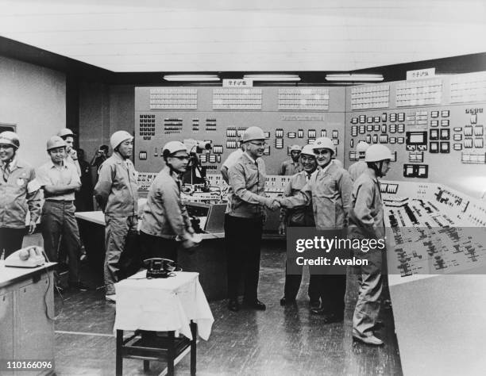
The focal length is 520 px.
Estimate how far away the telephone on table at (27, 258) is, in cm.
301.8
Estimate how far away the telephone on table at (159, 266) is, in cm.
311.7
